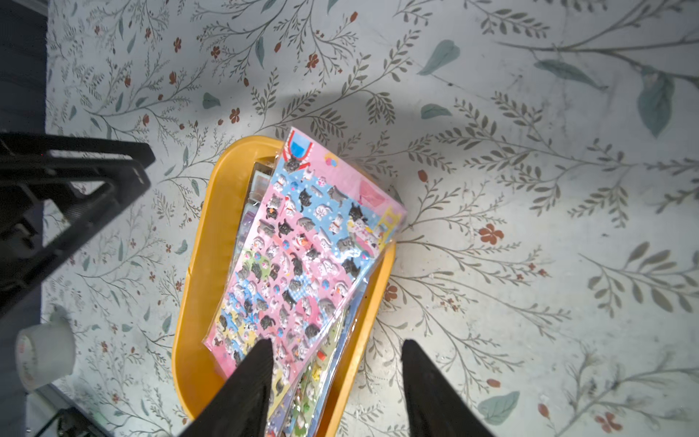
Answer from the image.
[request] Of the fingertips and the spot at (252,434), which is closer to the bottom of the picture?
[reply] the spot at (252,434)
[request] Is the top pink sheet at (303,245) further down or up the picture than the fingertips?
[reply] up
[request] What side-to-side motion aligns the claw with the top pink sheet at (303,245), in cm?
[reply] 2.7 cm left
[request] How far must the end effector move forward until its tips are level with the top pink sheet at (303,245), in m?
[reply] 0.083 m
